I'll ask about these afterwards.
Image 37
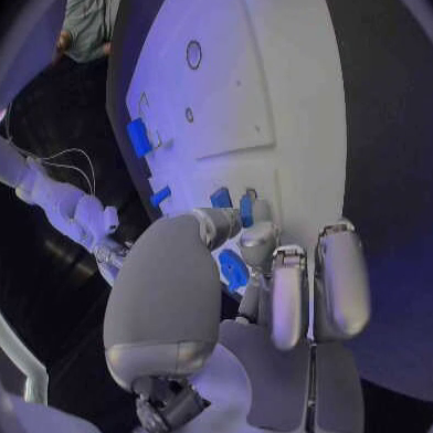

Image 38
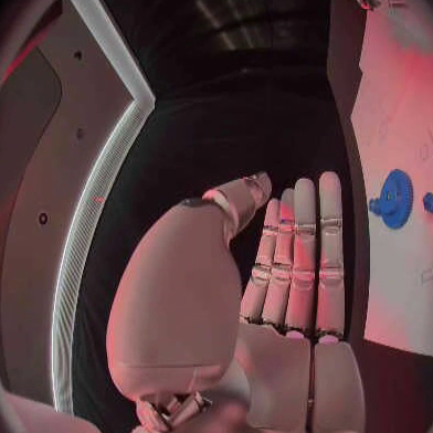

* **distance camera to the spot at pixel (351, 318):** 18 centimetres
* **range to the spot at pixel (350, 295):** 20 centimetres
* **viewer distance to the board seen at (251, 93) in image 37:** 10 centimetres
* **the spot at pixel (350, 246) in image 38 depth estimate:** 23 centimetres
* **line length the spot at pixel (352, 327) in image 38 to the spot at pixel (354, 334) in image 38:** 1 centimetre
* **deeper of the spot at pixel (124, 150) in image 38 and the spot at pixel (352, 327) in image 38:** the spot at pixel (124, 150) in image 38
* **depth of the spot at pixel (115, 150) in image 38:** 103 centimetres
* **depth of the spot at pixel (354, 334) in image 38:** 16 centimetres
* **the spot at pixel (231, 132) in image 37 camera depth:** 12 centimetres
